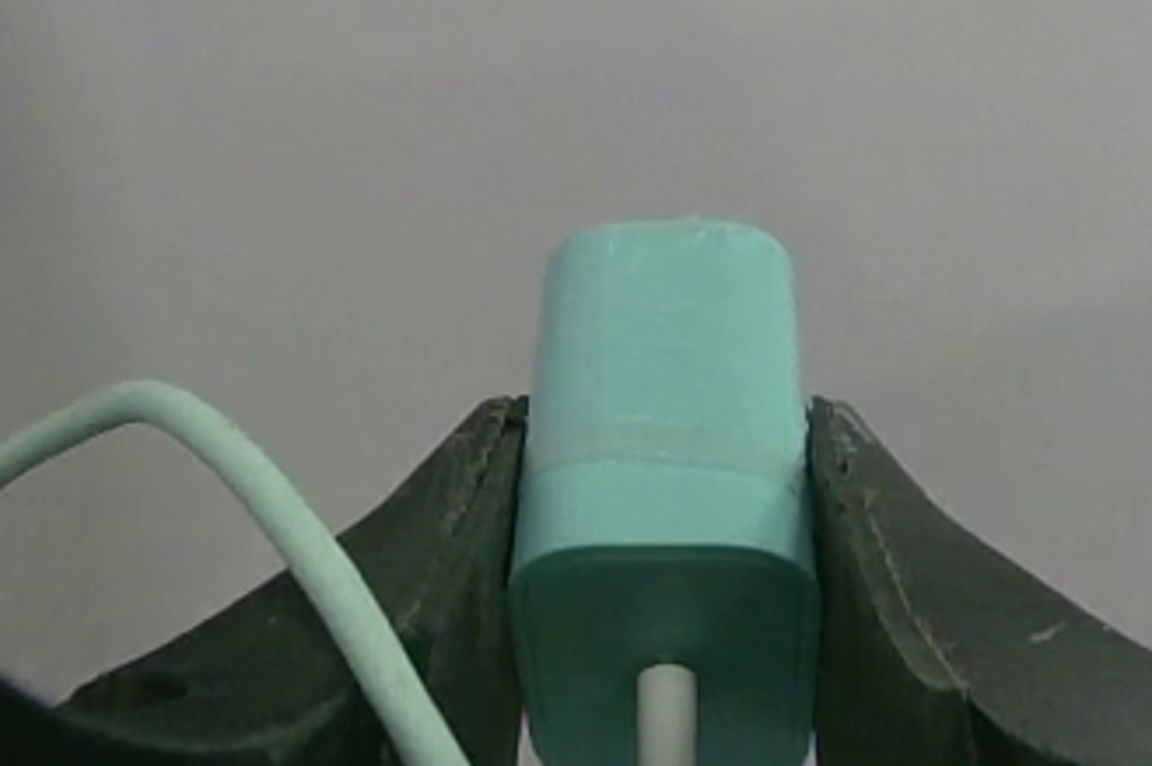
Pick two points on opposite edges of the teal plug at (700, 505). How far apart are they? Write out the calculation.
Actual span ≈ 2.6 cm
Edges: (519, 505), (803, 505)
Apparent span = 803 - 519 = 284 px
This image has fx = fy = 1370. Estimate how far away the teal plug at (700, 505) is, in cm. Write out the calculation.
Distance = focal length * actual span / apparent span = 1370 * 2.6 / 284 = 12.5 cm
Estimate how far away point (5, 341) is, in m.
0.666
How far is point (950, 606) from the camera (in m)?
0.089
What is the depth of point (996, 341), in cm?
73.7
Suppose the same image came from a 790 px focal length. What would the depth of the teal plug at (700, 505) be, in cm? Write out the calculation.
Distance = focal length * actual span / apparent span = 790 * 2.6 / 284 = 7.2 cm
